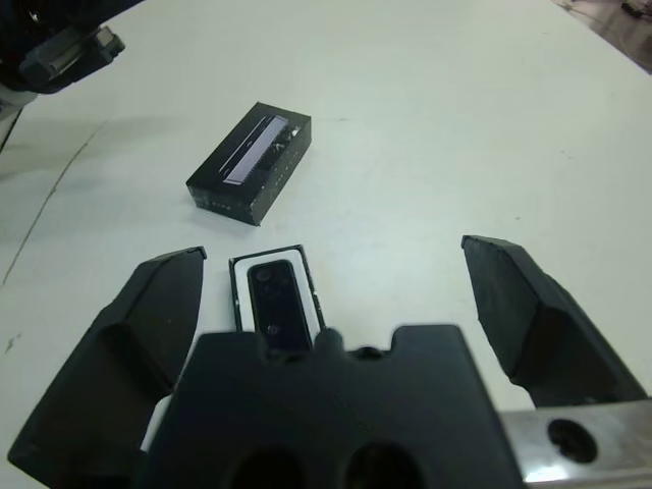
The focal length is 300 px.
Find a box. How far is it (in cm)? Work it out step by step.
Pixel: (246, 173)
Edges: (222, 141), (286, 182)
Span in pixels = √((286 − 222)² + (182 − 141)²) = 76 px
Real span ≈ 5.9 cm
Depth = focal length × real span ÷ span in pixels = 300 × 5.9 ÷ 76 = 23.3 cm
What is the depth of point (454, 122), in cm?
33.3
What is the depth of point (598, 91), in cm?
40.5
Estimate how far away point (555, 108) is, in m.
0.367
